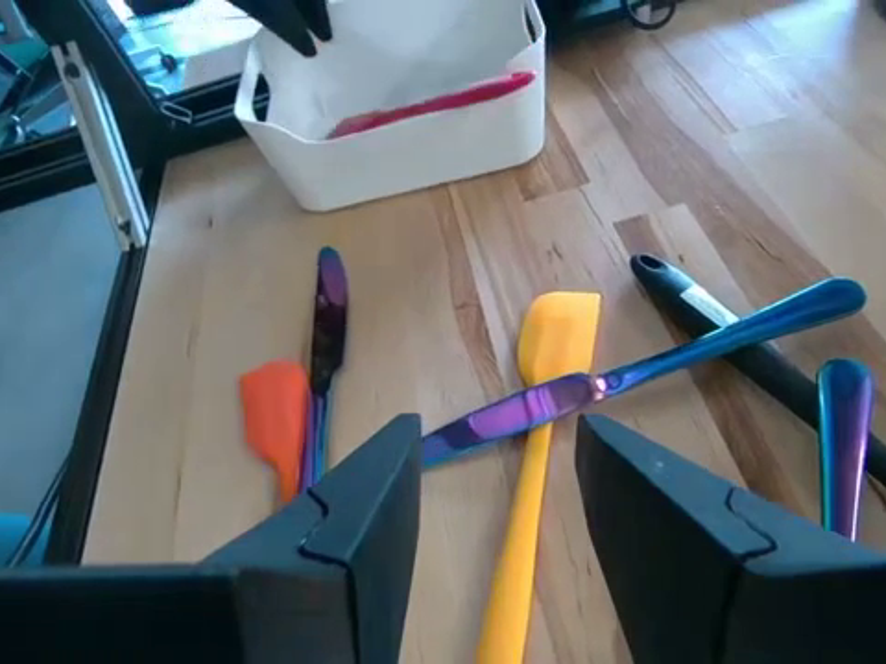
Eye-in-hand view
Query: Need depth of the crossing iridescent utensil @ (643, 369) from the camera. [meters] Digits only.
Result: 0.273
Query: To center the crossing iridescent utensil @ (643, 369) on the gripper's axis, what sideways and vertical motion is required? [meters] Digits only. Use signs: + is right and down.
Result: [0.078, 0.057]
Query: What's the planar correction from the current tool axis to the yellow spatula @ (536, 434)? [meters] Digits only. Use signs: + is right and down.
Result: [0.029, 0.087]
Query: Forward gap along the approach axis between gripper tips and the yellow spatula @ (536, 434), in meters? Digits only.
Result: 0.147
